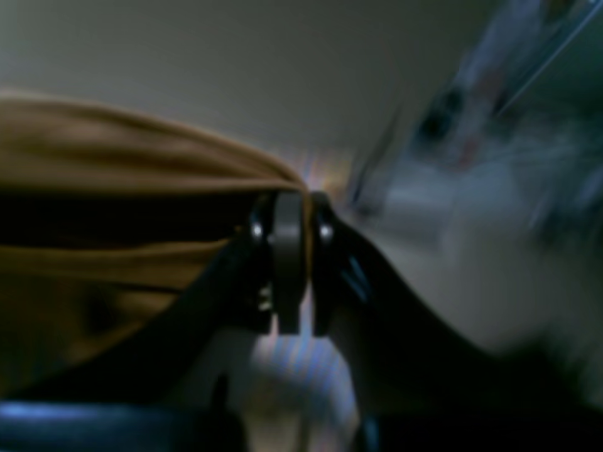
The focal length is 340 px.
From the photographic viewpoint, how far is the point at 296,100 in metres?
0.561

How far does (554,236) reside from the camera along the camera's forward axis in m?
0.633

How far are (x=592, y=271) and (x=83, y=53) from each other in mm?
906

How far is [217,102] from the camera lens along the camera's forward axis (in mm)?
537

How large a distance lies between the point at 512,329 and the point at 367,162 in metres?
0.325

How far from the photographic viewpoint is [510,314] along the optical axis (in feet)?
1.630

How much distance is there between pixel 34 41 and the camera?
1.628 ft

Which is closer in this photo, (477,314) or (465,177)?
(477,314)

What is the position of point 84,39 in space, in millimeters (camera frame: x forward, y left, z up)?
(517, 330, 283)

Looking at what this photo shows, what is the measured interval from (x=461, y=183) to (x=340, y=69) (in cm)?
30.3

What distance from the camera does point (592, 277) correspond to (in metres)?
0.593

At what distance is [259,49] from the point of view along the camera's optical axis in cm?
56.0

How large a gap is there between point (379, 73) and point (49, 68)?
0.501 meters

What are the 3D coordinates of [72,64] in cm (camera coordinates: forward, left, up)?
(49.8, 33.6, 23.6)

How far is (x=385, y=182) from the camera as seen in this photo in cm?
57.9

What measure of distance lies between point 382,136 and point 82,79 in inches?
18.43

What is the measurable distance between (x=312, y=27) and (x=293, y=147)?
0.210 m

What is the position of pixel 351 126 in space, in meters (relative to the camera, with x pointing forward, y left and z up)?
(0.575, -0.083, 0.166)

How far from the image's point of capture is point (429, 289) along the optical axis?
47.8 cm
